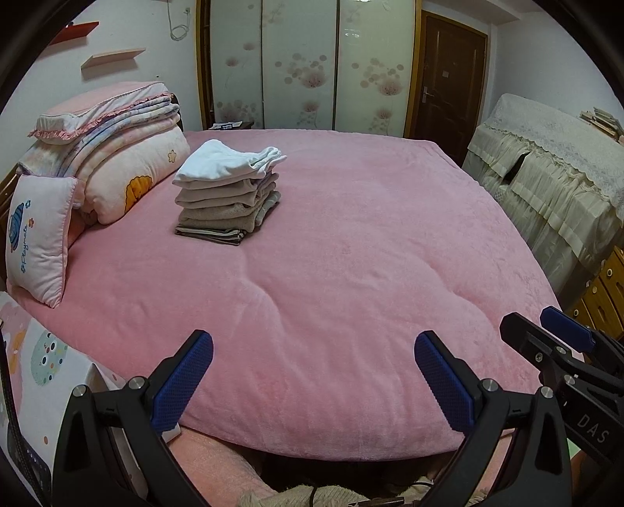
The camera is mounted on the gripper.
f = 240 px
Point (x=278, y=426) has a depth from the camera of 33.4 centimetres.
Judging by eye, point (x=266, y=111) is 204.9 centimetres from the camera.
The z-distance from the camera to the wide bed at pixel (x=369, y=253) is 60.2 centimetres.
